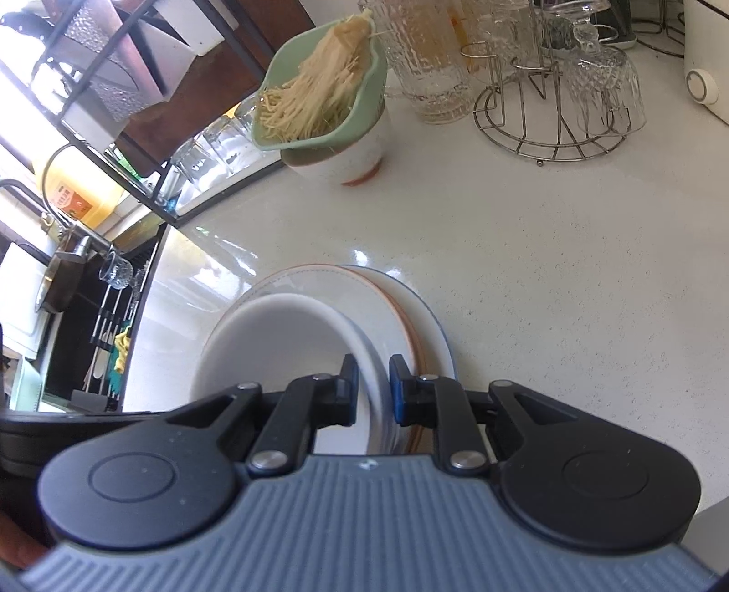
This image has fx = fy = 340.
Estimate depth: the spot at x=486, y=92.
32.3 centimetres
At what distance from the camera does the spot at x=248, y=157 appear?
45.5 centimetres
What margin of depth does the spot at x=130, y=156 have over the spot at x=312, y=146?
17.5 centimetres
Tell me the distance between the camera and the spot at x=595, y=374.
16.8 centimetres
In this picture, how far from the camera is the spot at x=216, y=414?
7.7 centimetres
Work out how far the spot at x=393, y=307 is from the camera's viewpoint.
19.0 centimetres
